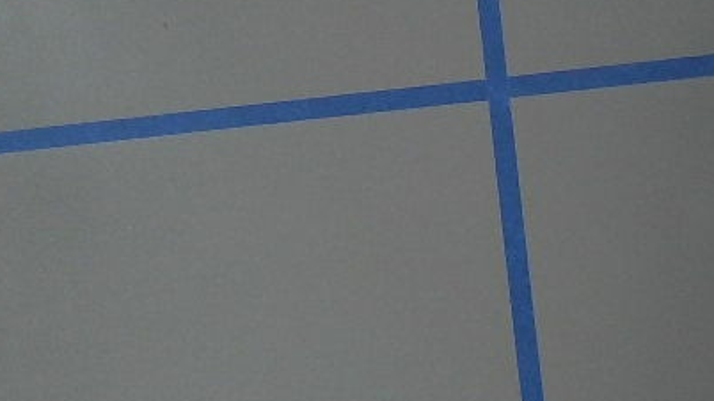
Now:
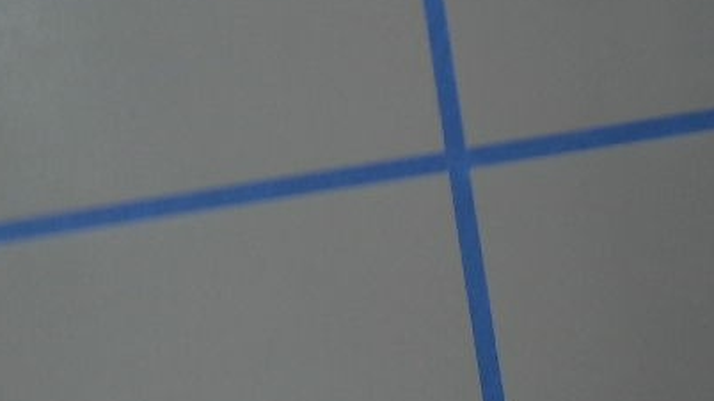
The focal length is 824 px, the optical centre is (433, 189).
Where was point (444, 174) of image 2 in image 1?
[484, 103]
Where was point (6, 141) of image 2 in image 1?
[36, 50]
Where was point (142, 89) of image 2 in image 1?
[177, 2]
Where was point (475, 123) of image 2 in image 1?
[517, 53]
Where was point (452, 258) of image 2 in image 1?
[488, 187]
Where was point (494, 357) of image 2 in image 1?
[527, 289]
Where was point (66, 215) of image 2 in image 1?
[96, 128]
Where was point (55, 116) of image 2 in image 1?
[87, 26]
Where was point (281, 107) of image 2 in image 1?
[319, 26]
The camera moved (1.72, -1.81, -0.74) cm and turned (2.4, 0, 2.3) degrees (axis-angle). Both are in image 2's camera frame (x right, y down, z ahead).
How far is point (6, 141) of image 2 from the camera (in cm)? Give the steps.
In image 1: (36, 50)
Lens distortion: small
With the camera's turn undone = (36, 50) rotated by (-2.4, 0, -2.3) degrees = (34, 101)
Shift in y = 101 − 141 = -40 px
Pixels from centre = 101 − 189 = -88 px
Depth = (focal length × move down − pixels from centre × move ahead) / shift = (824 × (-1.81) − (-88) × (-0.74)) / (-40) = (-1491.44 − 65.12) / (-40) = -1556.56 / (-40) = 38.9 cm
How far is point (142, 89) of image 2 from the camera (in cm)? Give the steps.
In image 1: (177, 2)
Lens distortion: small
With the camera's turn undone = (177, 2) rotated by (-2.4, 0, -2.3) degrees = (173, 48)
Shift in y = 48 − 89 = -41 px
Pixels from centre = 48 − 189 = -141 px
Depth = (focal length × move down − pixels from centre × move ahead) / shift = (824 × (-1.81) − (-141) × (-0.74)) / (-41) = (-1491.44 − 104.34) / (-41) = -1595.78 / (-41) = 38.9 cm
